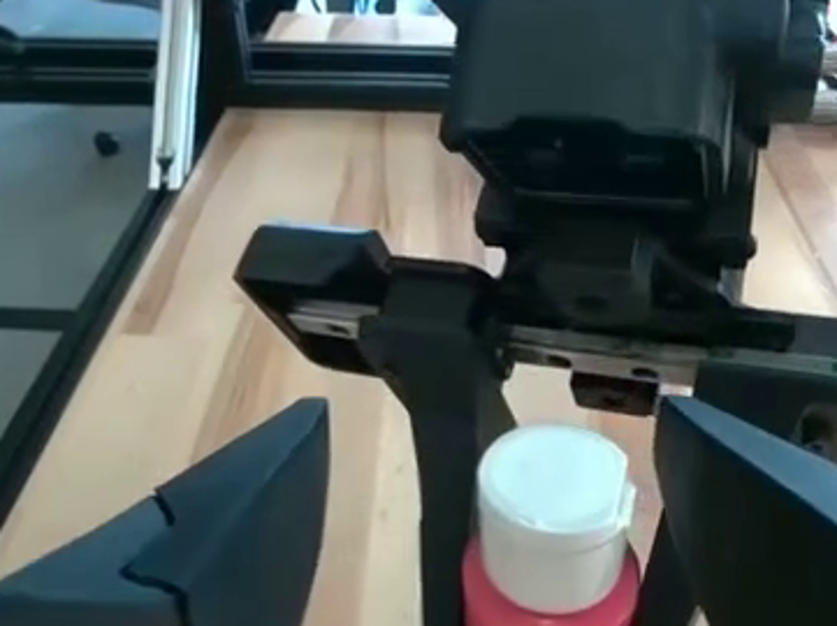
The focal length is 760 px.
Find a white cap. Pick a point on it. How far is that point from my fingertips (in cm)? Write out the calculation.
Where the fingertips would meet: pixel (511, 433), depth ≈ 10.9 cm
White cap: pixel (559, 490), depth ≈ 12.7 cm
Ahead = object depth - fingertip depth = 12.7 - 10.9 = 1.8 cm
Right of the fingertips ≈ 1.0 cm
Down from the fingertips ≈ 1.3 cm
Straight-line distance = sqrt(ahead^2 + right^2 + down^2) = sqrt(1.8^2 + 1.0^2 + 1.3^2) = 2.4 cm
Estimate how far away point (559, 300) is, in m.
0.166
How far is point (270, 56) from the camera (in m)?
0.573
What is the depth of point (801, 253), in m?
0.425
